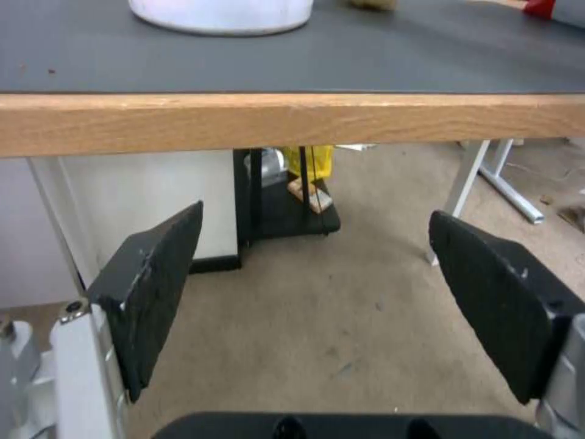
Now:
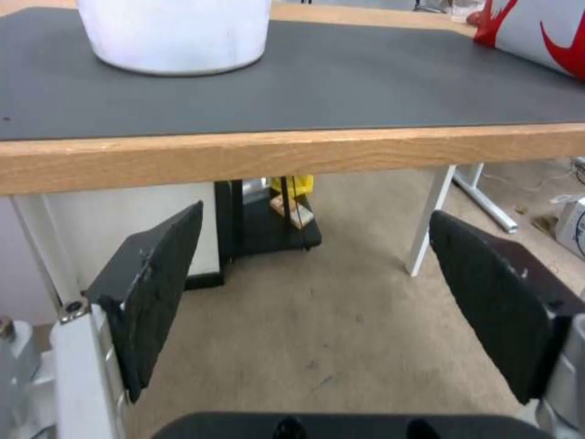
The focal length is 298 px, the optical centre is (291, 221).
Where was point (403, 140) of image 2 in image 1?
[481, 107]
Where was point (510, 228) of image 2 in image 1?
[535, 219]
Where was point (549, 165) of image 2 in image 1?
[576, 155]
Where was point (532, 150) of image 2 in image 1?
out of view
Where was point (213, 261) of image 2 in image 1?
[231, 244]
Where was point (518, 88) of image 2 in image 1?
out of view
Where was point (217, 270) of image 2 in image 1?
[235, 253]
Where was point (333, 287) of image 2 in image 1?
[351, 273]
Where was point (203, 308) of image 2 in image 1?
[221, 291]
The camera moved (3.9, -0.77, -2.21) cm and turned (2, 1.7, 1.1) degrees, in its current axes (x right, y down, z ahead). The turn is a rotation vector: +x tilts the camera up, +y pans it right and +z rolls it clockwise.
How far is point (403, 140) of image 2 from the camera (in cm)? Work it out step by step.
Same point in image 1: (481, 107)
Lens distortion: small, but non-square pixels can throw off triangulation
Estimated depth ≈ 24.2 cm
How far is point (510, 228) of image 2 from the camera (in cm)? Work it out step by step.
Same point in image 1: (535, 219)
Lens distortion: small
With the camera's turn undone = (535, 219) rotated by (-2, -1.7, -1.1) degrees = (521, 225)
Shift in x = 521 − 510 = 11 px
Pixels from centre = 521 − 291 = 230 px
Depth = (focal length × move right − pixels from centre × move ahead) ÷ shift = (298 × 3.9 − 230 × (-2.21)) ÷ 11 = (1162.2 − (-508.3)) ÷ 11 = 1670.5 ÷ 11 = 151.9 cm
